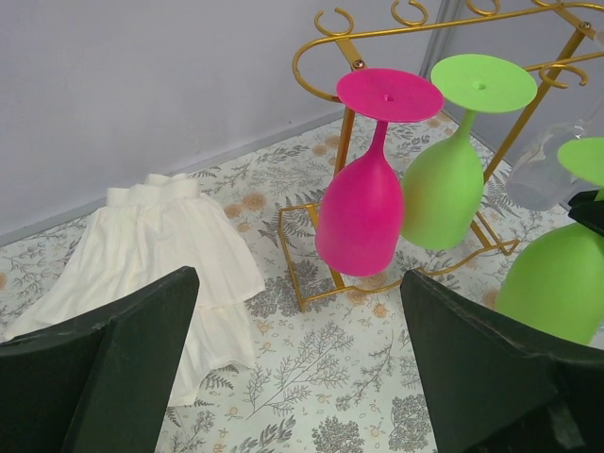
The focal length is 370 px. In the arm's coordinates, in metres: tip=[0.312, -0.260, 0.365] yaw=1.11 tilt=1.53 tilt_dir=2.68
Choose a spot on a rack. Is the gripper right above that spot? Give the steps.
Rack: at (550, 70)
Spot straight below the gripper: (282, 429)
Error right in the image: about 0.208 m
Error up in the image: about 0.209 m
Image right, in the arm's axes = (cos(yaw), sin(yaw)) = (cos(1.11), sin(1.11)) = (0.445, 0.896)
Image up, in the arm's axes = (-sin(yaw), cos(yaw)) = (-0.896, 0.445)
Move = error right * image right + error up * image up = 0.208 * (0.445, 0.896) + 0.209 * (-0.896, 0.445) = (-0.095, 0.279) m
New position = tip + move = (0.312, -0.260) + (-0.095, 0.279) = (0.217, 0.019) m
Distance to move = sqrt((-0.095)^2 + 0.279^2) = 0.295 m
Lined up (within 0.02 m)? 0.295 >= 0.02, so no
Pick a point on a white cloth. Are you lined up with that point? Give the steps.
White cloth: at (156, 226)
Spot straight below the gripper: (282, 429)
Error right in the image: about -0.191 m
Error up in the image: about 0.251 m
Image right, in the arm's axes = (cos(yaw), sin(yaw)) = (cos(1.11), sin(1.11)) = (0.445, 0.896)
Image up, in the arm's axes = (-sin(yaw), cos(yaw)) = (-0.896, 0.445)
Move = error right * image right + error up * image up = -0.191 * (0.445, 0.896) + 0.251 * (-0.896, 0.445) = (-0.310, -0.059) m
New position = tip + move = (0.312, -0.260) + (-0.310, -0.059) = (0.002, -0.319) m
Distance to move = sqrt((-0.310)^2 + (-0.059)^2) = 0.316 m
Lined up (within 0.02 m)? 0.316 >= 0.02, so no
